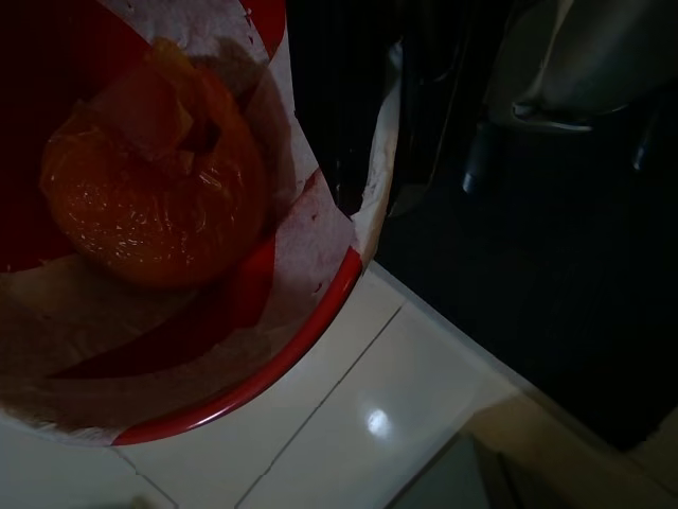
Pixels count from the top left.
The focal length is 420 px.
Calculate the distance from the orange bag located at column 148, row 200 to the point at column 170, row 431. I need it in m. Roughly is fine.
About 0.08 m.
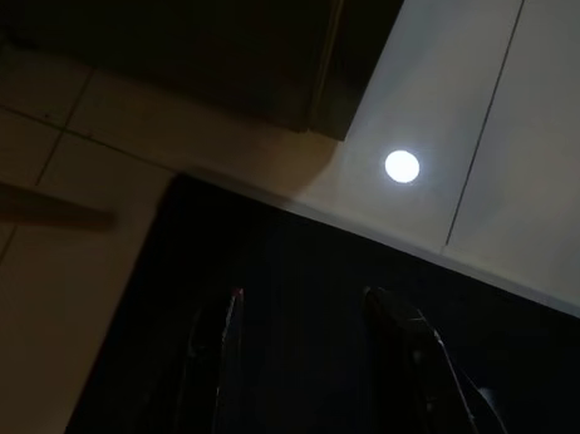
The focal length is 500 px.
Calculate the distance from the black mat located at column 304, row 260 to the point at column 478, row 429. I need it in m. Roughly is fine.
About 0.65 m.
